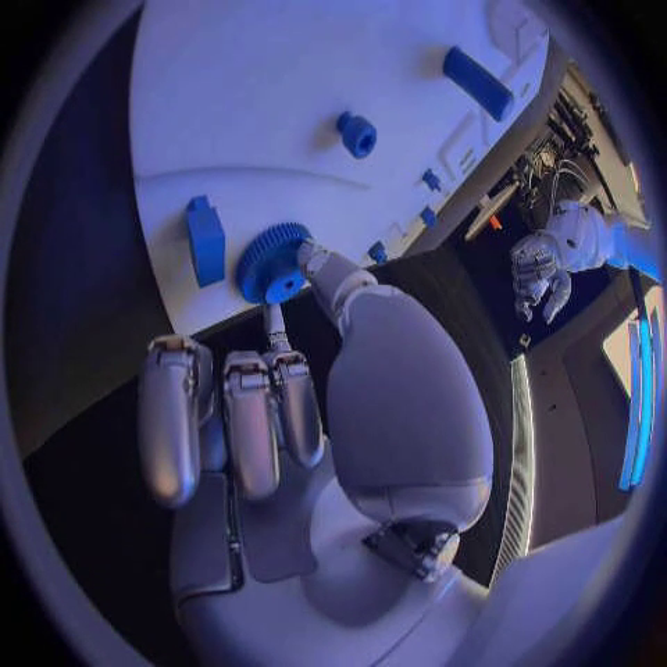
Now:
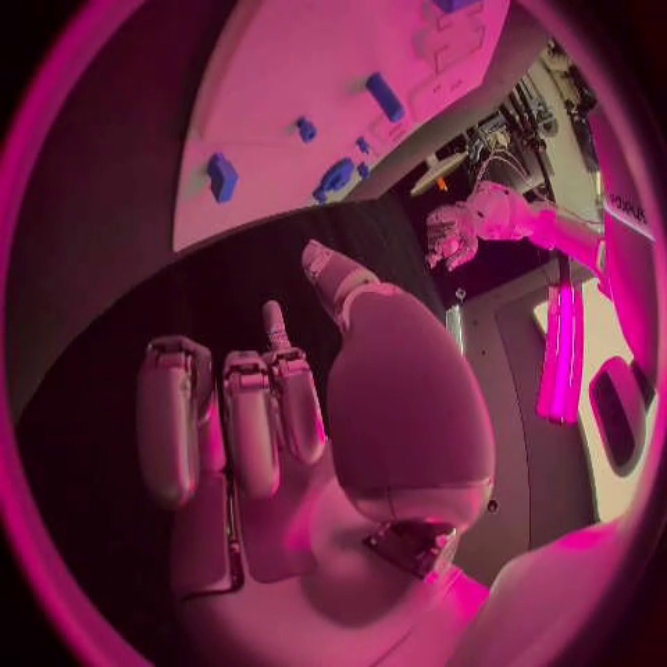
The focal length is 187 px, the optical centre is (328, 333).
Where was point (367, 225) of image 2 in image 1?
[425, 280]
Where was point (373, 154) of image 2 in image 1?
[443, 192]
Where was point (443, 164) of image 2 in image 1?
[496, 201]
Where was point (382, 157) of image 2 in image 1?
[449, 197]
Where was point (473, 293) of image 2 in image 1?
[539, 338]
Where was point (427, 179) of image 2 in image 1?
[481, 221]
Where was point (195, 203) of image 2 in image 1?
[189, 278]
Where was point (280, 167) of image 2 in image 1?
[322, 215]
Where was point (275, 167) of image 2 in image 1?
[315, 215]
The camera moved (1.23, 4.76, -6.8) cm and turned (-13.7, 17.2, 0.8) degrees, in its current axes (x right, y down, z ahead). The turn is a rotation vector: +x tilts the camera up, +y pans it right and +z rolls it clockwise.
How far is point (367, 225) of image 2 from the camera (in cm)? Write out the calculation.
In image 1: (425, 280)
Lens distortion: too large to triangulate
Depth by eye ≈ 125.9 cm
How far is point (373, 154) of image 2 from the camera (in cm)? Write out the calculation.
In image 1: (443, 192)
Lens distortion: too large to triangulate
Depth by eye ≈ 28.1 cm
